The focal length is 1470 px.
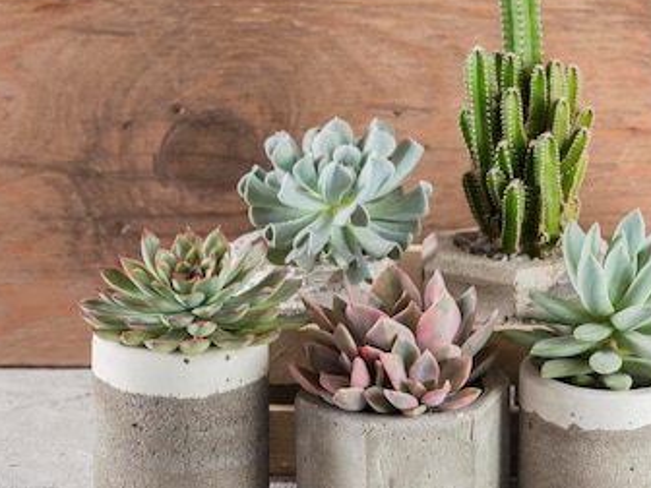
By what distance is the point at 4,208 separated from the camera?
1.20 metres

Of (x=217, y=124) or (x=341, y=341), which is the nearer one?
(x=341, y=341)

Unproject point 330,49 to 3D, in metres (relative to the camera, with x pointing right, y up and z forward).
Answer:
(0.00, 0.15, 1.17)

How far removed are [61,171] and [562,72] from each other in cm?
44

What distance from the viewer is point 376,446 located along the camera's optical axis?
842 millimetres

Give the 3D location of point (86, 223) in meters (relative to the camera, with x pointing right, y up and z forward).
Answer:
(-0.19, 0.02, 1.20)

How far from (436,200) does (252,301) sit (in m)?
0.34

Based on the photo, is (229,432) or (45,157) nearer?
(229,432)

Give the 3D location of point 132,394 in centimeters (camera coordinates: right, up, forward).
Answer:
(-11, -9, 87)

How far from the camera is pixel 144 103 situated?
3.87 feet

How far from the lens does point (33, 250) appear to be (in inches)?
47.6

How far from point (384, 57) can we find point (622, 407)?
16.4 inches

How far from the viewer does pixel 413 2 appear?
3.80 ft

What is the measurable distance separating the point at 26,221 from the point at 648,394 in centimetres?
56

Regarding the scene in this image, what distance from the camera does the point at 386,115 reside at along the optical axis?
1176 millimetres

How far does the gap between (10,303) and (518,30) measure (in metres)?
0.49

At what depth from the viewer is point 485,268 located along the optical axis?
0.97m

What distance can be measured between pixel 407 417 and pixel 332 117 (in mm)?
387

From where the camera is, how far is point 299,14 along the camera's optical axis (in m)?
1.16

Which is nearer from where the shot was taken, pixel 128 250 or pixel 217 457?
pixel 217 457

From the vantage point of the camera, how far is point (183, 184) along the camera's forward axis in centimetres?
119
